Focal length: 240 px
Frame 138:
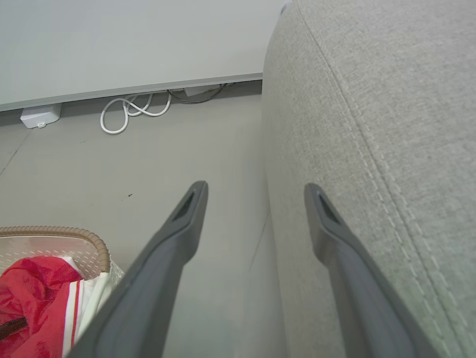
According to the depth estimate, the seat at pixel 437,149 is 0.10 meters from the camera.
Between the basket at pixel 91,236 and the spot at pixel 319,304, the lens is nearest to the spot at pixel 319,304.
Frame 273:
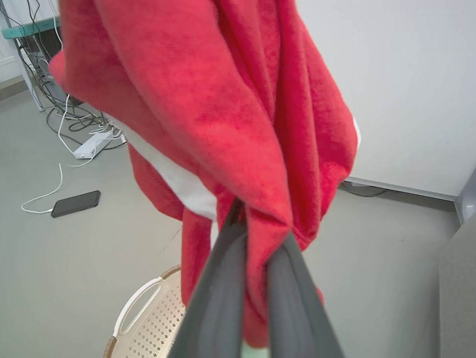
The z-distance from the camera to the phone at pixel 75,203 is 0.92 meters.
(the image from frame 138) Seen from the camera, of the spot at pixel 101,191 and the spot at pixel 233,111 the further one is the spot at pixel 233,111.
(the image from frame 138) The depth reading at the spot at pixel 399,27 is 0.16 meters.
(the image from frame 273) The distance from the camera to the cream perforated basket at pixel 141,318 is 0.44 meters.
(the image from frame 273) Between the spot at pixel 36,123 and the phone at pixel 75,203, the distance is 1.04 meters.
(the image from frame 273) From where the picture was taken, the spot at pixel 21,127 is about 1.57 meters away.
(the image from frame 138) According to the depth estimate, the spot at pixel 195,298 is 0.40 meters from the camera.
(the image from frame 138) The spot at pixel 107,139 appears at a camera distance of 0.65 meters.
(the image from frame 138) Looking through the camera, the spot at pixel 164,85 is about 0.66 meters away.
